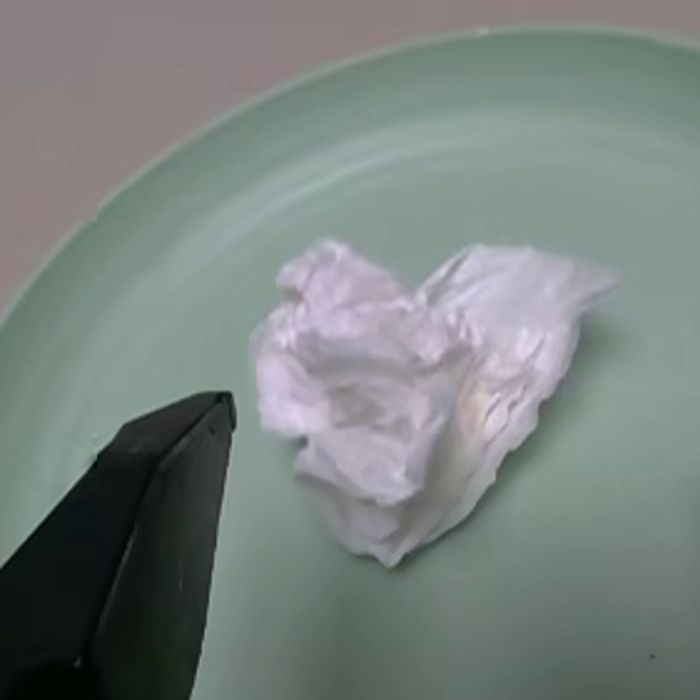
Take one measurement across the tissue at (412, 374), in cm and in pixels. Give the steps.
True size ≈ 4.8 cm
Edges: (285, 303), (527, 438)
Size in the image = √((527 − 285)² + (438 − 303)²) = 277 px
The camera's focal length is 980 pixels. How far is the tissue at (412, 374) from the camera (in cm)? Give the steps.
Depth = focal length × true size / size in the image = 980 × 4.8 / 277 = 17.0 cm
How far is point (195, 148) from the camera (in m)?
0.233
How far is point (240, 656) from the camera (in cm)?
16.8
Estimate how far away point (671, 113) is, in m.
0.209
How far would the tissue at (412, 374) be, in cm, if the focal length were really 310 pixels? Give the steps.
Depth = focal length × true size / size in the image = 310 × 4.8 / 277 = 5.4 cm
